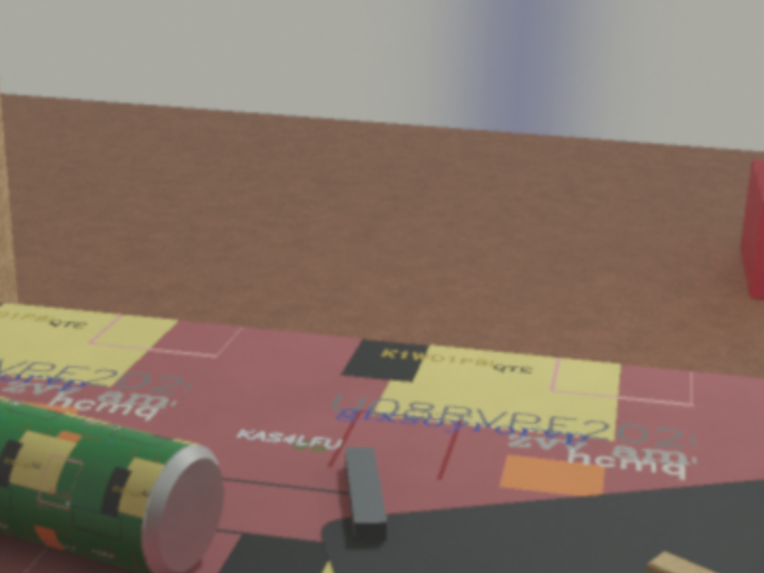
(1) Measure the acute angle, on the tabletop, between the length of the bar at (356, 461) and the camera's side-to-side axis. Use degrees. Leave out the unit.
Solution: 85
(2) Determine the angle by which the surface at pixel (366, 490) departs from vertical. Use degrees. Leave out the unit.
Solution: 90
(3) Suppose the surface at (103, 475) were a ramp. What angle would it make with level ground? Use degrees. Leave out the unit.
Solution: 43
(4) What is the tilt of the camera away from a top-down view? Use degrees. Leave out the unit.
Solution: 71
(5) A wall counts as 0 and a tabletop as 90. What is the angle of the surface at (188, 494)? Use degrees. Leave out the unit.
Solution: 0
